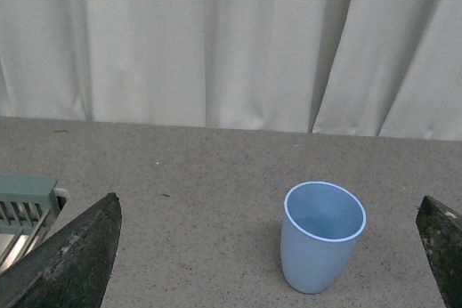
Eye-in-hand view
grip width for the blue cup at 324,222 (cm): 7
